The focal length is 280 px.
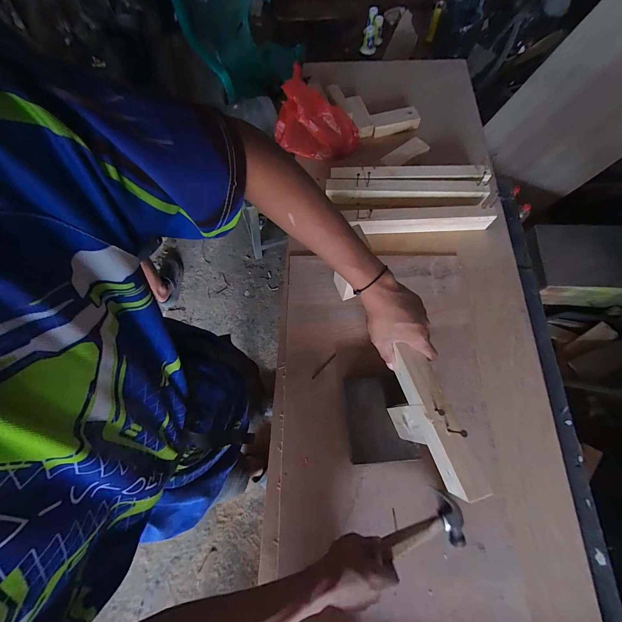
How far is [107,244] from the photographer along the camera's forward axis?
0.693ft

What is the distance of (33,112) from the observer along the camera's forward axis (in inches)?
6.11

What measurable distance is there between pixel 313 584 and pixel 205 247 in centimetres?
170.3

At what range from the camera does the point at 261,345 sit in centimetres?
151.8

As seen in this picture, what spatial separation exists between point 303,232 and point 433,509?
0.55 m

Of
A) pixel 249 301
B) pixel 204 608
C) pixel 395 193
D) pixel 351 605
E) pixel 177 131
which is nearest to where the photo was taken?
pixel 177 131

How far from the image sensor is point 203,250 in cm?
174.1

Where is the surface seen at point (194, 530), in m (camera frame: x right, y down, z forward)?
(-0.504, 0.945, 1.235)

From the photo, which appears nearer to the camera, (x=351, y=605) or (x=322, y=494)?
(x=351, y=605)

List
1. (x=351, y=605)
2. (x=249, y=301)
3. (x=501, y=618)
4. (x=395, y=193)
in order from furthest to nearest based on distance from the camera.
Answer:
(x=249, y=301) > (x=395, y=193) > (x=501, y=618) > (x=351, y=605)

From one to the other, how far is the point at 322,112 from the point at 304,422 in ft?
2.61

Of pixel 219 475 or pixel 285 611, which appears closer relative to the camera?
pixel 285 611

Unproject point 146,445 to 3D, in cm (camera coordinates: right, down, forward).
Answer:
(-17.3, 14.0, 29.6)

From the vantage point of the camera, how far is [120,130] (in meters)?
0.20

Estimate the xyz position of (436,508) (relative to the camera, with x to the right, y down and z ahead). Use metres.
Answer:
(0.228, 0.358, 0.534)

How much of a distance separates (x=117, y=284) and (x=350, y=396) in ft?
1.64

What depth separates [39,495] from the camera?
0.18 meters

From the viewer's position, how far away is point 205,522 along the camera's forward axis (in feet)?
4.10

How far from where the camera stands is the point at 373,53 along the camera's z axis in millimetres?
1473

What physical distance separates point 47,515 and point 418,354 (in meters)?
0.41

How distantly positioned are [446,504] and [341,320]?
0.40 meters

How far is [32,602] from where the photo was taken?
19.5 cm

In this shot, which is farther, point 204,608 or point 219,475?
point 219,475
